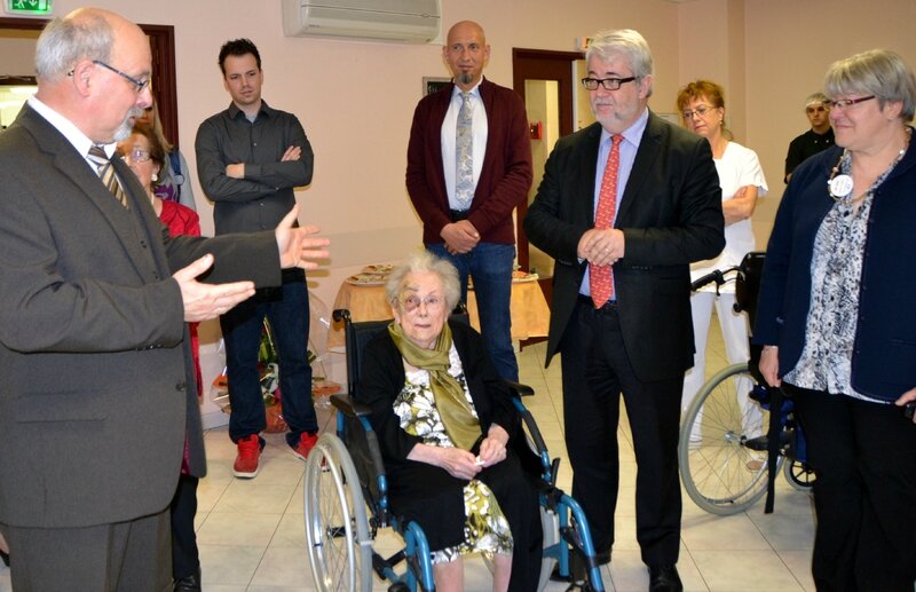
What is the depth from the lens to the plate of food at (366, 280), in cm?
515.6
